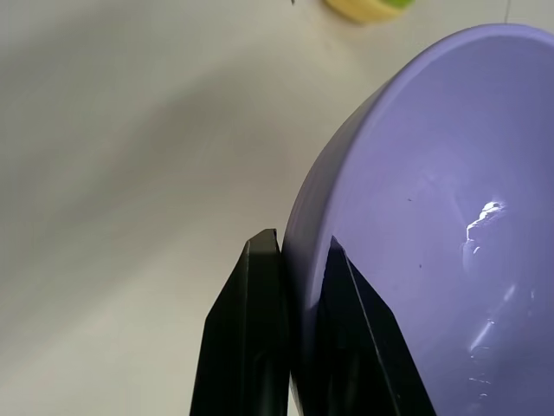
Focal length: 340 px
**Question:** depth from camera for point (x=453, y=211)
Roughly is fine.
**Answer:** 5in

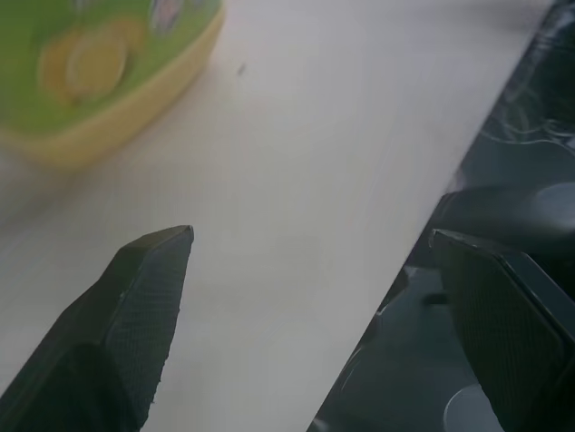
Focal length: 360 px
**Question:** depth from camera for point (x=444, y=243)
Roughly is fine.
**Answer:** 4in

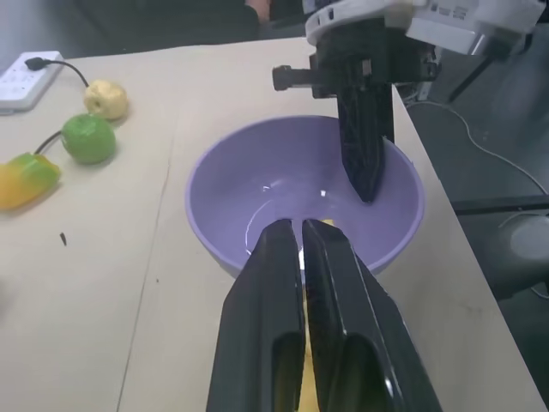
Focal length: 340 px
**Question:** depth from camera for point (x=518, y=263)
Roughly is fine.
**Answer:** 19in

